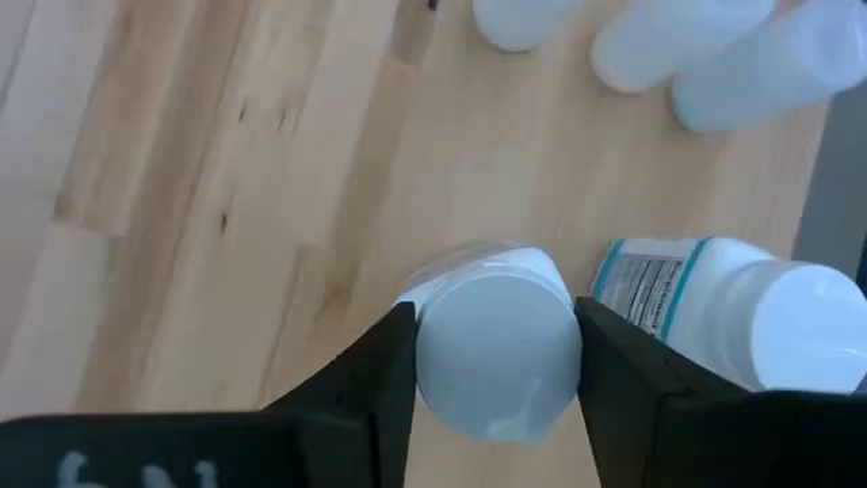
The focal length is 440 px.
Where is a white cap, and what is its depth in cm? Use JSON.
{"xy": [497, 346], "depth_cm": 9.3}
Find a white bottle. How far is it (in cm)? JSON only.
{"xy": [760, 313], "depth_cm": 11.4}
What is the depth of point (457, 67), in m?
0.176
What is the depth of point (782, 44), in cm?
14.8
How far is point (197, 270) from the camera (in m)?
0.296
